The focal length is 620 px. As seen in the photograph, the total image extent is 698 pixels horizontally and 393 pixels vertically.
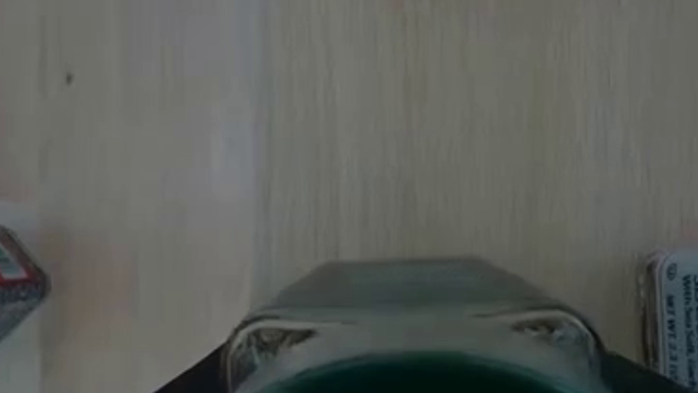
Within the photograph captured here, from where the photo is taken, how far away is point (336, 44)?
0.516 feet

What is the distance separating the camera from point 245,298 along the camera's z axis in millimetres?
298

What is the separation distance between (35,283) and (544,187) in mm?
246

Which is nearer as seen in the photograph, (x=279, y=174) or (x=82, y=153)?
(x=279, y=174)

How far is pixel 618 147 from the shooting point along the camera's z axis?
15.3cm

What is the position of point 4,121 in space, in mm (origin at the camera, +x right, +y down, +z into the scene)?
(-171, -37, 308)

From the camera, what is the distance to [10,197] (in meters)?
0.30

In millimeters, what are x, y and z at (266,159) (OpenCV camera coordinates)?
(-21, -9, 156)

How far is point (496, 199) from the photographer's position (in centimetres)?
15.3

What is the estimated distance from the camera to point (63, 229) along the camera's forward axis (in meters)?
0.30

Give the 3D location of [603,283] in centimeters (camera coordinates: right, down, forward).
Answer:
(6.2, 2.1, 15.0)

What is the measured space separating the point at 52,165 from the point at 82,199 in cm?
2.3

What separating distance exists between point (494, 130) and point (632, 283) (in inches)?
1.97

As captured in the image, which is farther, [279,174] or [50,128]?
[50,128]

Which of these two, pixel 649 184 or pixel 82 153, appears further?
pixel 82 153

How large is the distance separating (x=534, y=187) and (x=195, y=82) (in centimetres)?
20.4

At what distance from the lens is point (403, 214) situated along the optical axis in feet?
0.50

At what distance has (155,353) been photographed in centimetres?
29.8

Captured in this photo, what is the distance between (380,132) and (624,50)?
64mm

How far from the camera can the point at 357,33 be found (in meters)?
0.16
